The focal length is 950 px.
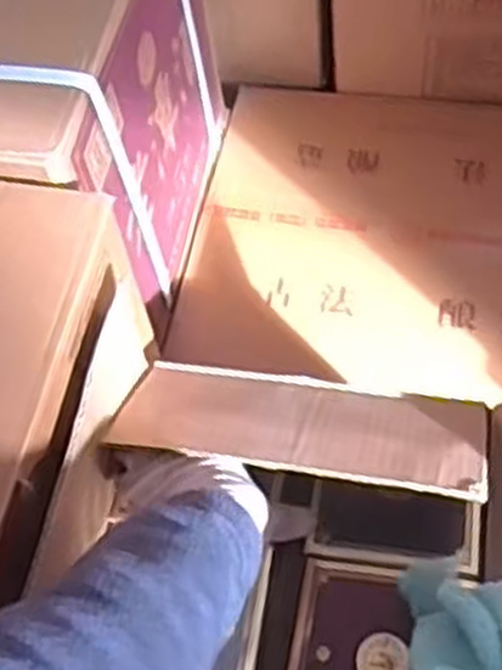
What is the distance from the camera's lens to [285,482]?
614mm

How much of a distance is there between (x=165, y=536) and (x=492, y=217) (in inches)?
23.08

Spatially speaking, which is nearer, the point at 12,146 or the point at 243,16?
the point at 12,146

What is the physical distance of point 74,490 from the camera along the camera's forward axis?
515 mm

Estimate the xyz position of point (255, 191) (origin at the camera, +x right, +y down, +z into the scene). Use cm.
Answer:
(0.5, -14.6, 95.6)

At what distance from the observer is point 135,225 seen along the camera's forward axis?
75.9 cm

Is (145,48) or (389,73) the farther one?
(389,73)

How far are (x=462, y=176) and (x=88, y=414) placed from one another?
21.73 inches

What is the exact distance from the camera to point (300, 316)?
0.88 metres

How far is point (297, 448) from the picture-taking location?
558 millimetres

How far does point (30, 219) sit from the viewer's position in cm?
56.5

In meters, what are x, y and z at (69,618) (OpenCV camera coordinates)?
(-0.065, 0.101, 0.355)

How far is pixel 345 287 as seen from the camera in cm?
88.5

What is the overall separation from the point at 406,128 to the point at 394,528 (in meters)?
0.53

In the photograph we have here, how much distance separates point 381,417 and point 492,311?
304 mm

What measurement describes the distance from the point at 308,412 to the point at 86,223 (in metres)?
0.18

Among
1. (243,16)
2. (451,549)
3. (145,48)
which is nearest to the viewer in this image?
(451,549)

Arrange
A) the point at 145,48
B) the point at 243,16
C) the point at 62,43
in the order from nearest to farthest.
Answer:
the point at 62,43
the point at 145,48
the point at 243,16

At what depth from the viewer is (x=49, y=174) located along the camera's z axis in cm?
59.3

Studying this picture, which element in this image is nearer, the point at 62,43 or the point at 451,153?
the point at 62,43

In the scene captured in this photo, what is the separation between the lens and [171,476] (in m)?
0.55

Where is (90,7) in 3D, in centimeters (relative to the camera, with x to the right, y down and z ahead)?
(-11.5, -23.2, 65.4)

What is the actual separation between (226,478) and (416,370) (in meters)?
0.34
